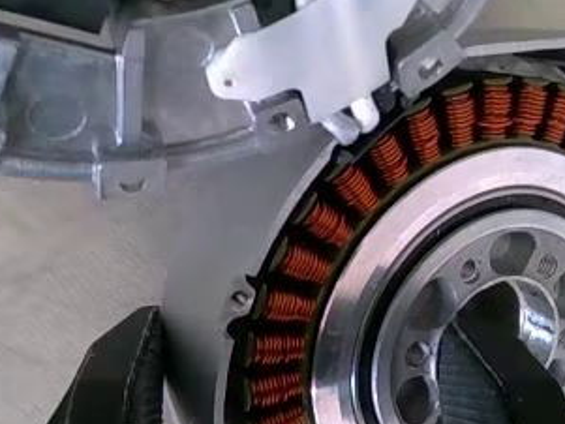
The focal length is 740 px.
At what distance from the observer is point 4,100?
0.069 m

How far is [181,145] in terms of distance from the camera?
0.249ft

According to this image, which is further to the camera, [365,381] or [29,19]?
[365,381]

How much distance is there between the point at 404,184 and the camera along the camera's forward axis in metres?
0.092

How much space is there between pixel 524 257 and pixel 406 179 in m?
0.025

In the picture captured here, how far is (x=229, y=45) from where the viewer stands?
0.071 m

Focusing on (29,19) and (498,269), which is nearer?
(29,19)

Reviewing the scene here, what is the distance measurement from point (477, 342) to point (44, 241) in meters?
0.064

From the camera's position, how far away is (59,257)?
11.1 cm

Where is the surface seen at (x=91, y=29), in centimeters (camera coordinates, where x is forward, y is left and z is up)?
(7.0, 1.8, 1.8)

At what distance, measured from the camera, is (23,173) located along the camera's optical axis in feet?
0.233

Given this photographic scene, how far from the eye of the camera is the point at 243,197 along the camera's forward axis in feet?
0.295

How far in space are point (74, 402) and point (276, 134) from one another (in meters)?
0.034

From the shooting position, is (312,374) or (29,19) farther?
(312,374)

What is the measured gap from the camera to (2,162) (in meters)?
0.070

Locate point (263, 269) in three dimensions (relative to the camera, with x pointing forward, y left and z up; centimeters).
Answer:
(8.9, 0.2, -0.7)

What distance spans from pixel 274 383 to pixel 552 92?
0.054m
